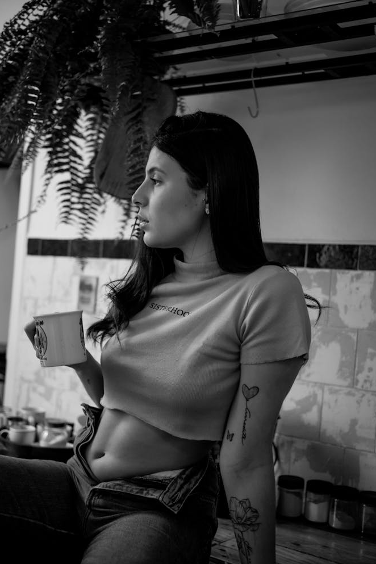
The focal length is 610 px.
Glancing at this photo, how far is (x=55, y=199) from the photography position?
279 cm

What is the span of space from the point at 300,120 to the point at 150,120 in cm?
60

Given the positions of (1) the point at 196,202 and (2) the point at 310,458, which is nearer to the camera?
(1) the point at 196,202

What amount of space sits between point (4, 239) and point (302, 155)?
11.7 ft

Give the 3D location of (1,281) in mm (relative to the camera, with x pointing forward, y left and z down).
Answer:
(5128, 1566, -5)

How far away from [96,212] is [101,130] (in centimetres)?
61

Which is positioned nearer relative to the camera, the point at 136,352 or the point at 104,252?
the point at 136,352

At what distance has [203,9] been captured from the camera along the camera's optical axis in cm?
159

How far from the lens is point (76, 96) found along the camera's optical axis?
1721mm

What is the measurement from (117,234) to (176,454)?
1.54 m

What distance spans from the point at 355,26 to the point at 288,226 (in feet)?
2.39

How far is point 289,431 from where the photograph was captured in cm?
206

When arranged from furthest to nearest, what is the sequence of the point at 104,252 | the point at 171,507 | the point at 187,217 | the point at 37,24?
the point at 104,252 > the point at 37,24 > the point at 187,217 > the point at 171,507

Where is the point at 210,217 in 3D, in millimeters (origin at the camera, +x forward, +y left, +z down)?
(1151, -42, -122)

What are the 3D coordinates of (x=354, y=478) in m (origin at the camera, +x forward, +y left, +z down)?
(1.93, -0.52, 0.62)

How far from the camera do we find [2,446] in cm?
209

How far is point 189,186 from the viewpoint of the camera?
1.18 meters

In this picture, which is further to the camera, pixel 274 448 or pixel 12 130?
pixel 274 448

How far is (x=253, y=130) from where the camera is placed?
2.21m

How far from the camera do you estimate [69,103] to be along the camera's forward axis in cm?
173

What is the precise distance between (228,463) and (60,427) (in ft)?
4.20

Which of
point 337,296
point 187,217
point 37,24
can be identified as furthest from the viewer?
point 337,296

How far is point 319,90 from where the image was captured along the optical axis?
2.05 m
